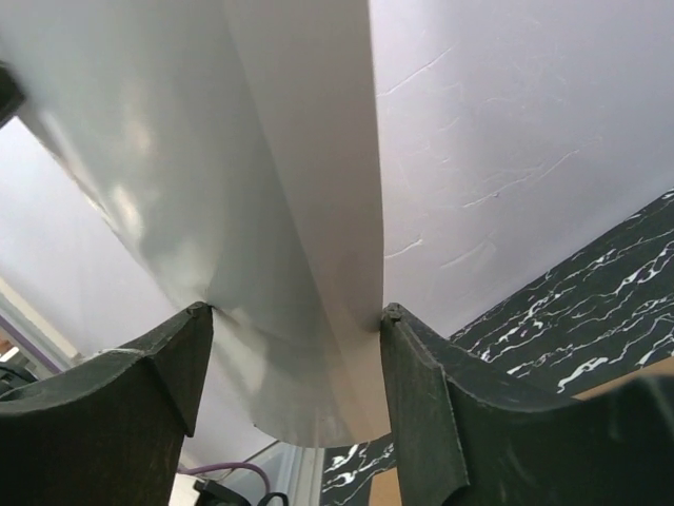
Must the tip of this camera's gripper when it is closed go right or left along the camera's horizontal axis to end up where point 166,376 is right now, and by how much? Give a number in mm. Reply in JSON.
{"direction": "left", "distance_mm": 23}

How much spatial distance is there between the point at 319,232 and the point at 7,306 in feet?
2.629

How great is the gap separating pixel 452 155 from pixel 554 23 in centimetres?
19.6

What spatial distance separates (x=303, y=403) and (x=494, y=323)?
524 millimetres

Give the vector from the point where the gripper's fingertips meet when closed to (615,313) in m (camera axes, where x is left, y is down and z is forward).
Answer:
(-0.312, 0.046, 0.349)

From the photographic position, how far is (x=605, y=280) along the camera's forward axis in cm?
55.0

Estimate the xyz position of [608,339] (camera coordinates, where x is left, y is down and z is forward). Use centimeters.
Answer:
(-27.5, 8.8, 47.3)

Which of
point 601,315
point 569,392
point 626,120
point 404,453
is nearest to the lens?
point 404,453

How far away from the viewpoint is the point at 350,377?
15.6cm

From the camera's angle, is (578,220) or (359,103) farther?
(578,220)

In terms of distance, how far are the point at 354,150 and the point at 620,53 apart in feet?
2.030

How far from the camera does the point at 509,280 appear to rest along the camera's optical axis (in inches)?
26.44

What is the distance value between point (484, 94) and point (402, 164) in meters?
0.137

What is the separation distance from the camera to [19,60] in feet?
0.747

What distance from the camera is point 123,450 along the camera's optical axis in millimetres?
76

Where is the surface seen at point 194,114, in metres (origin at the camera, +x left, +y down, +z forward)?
(0.036, -0.035, 0.115)

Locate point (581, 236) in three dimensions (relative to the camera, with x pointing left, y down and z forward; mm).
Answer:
(-338, -23, 644)

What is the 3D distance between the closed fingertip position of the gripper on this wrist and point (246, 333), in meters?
0.018

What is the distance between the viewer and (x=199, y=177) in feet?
0.407

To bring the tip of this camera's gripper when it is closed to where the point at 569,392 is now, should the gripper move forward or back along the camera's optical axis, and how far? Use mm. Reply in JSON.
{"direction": "forward", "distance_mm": 303}

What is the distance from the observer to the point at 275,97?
11.0 centimetres

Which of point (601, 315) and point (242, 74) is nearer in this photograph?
point (242, 74)

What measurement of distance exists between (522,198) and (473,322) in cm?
18.8

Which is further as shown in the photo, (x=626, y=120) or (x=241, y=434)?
(x=241, y=434)

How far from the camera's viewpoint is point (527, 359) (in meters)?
0.530

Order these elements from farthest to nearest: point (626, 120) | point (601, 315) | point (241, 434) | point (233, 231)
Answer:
1. point (241, 434)
2. point (626, 120)
3. point (601, 315)
4. point (233, 231)

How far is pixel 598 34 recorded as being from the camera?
0.576 meters
